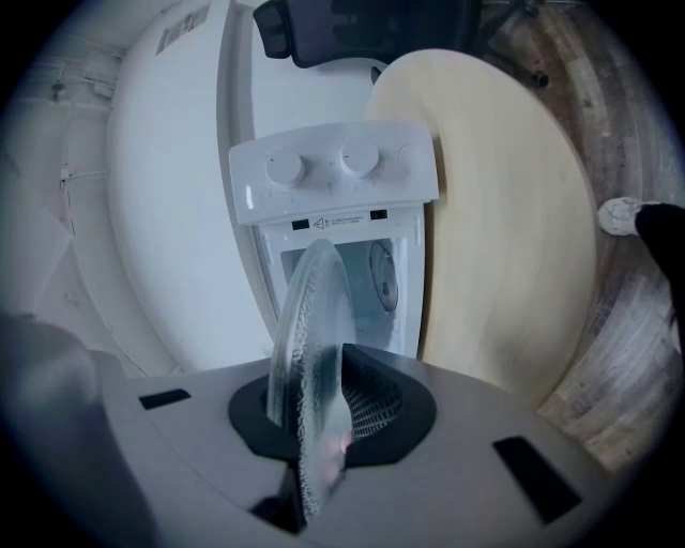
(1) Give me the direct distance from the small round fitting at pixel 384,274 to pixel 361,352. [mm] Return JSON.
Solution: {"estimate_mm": 298}
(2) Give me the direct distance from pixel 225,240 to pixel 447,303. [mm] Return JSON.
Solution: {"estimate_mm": 1068}
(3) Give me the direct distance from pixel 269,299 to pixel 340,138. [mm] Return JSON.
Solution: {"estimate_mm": 234}
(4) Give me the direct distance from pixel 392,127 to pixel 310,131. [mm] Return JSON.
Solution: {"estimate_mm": 91}
